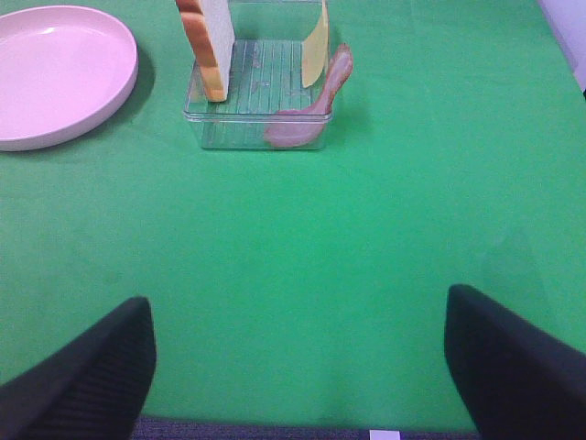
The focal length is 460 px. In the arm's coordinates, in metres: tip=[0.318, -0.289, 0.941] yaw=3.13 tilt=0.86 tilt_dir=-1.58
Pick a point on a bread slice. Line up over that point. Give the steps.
Bread slice: pixel (206, 18)
Going straight down, the gripper lands at: (288, 402)
Error right in the picture ≈ -0.071 m
Error up in the picture ≈ 0.303 m
Picture right, in the arm's axes = (cos(yaw), sin(yaw)) = (cos(3.13), sin(3.13)) = (-1.000, 0.012)
Picture up, in the arm's axes = (-sin(yaw), cos(yaw)) = (-0.012, -1.000)
Move = error right · picture right + error up · picture up = -0.071 · (-1.000, 0.012) + 0.303 · (-0.012, -1.000) = (0.067, -0.304) m
Goal = tip + move = (0.318, -0.289) + (0.067, -0.304) = (0.385, -0.593) m
Distance to move = √(0.067² + (-0.304)²) = 0.311 m
Lined up already (within 0.02 m)? 0.311 ≥ 0.02, so no
